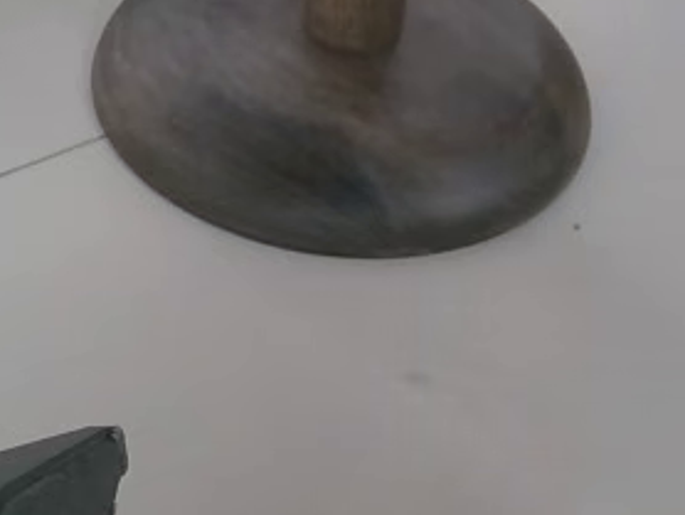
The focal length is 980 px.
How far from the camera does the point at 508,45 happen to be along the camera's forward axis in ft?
1.003

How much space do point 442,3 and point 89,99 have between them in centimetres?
11.2

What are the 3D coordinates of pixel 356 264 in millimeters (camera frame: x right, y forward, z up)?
(4, 262, -2)

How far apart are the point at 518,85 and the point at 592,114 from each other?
0.037 metres

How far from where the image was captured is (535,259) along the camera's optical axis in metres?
0.270

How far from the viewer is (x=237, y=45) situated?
0.288 meters

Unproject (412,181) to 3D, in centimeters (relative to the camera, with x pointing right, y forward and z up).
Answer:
(1.9, 26.0, 2.0)

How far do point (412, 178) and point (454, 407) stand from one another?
6.5cm

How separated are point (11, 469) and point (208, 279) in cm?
17.3

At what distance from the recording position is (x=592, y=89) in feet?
1.067

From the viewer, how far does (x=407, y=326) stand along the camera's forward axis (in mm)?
248

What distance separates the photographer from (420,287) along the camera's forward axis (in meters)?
0.258

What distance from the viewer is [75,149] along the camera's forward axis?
28.1 cm

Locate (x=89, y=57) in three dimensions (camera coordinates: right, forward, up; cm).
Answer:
(-7.7, 31.1, 6.1)

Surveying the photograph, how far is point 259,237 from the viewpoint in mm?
256

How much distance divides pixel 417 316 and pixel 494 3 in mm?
124

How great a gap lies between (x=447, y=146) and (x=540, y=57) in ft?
0.190

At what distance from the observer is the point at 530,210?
0.271m
